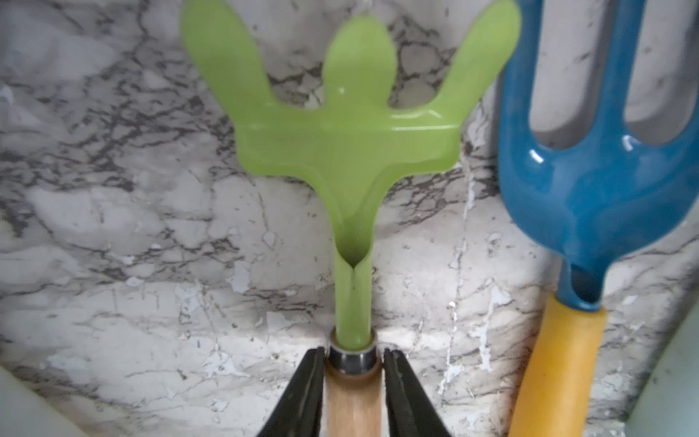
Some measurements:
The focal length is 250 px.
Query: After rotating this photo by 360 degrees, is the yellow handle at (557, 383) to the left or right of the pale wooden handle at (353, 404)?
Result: Right
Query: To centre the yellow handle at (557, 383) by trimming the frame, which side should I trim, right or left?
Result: Left
